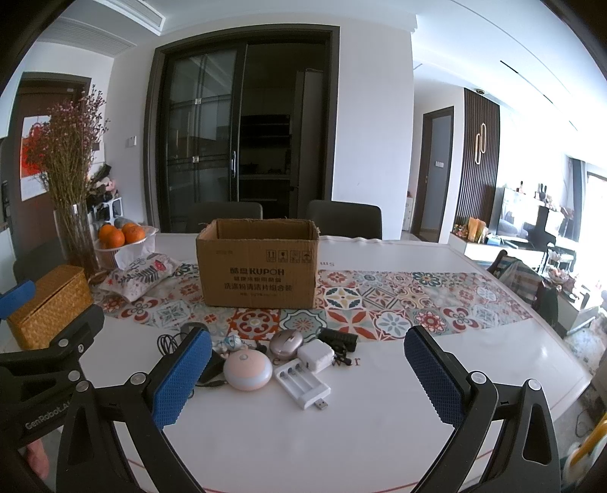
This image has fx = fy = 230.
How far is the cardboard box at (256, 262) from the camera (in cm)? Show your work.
True span: about 22.4 cm
Endpoints: (198, 262), (317, 264)
Span in pixels = sqrt((317 - 198)^2 + (264 - 262)^2) = 119 px
Distance = focal length * true span / span in pixels = 230 * 22.4 / 119 = 43.3 cm
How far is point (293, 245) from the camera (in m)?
0.41
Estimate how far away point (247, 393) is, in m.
0.28
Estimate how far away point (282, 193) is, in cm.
347.5
